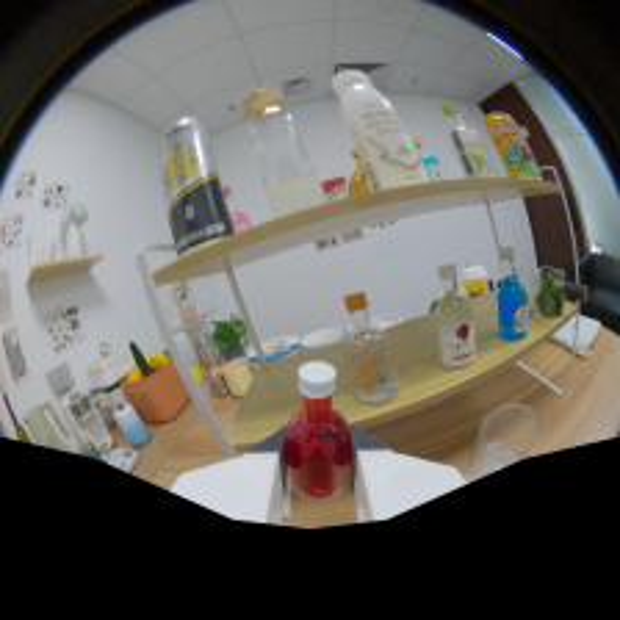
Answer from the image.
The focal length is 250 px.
The direct distance between the surface at (x=422, y=267) and the orange pot @ (x=156, y=391) works out to 2093 mm.
Of the orange pot @ (x=156, y=391) and the red label @ (x=460, y=330), the more distant from the viewpoint is the orange pot.
The camera sees the large white bottle @ (x=377, y=128) at a depth of 148 mm.
From where the picture was taken, the wooden counter @ (x=208, y=441) is about 450 mm away.
Between the blue bottle @ (x=513, y=303) and the surface at (x=336, y=242), the greater distance from the camera belongs to the surface at (x=336, y=242).
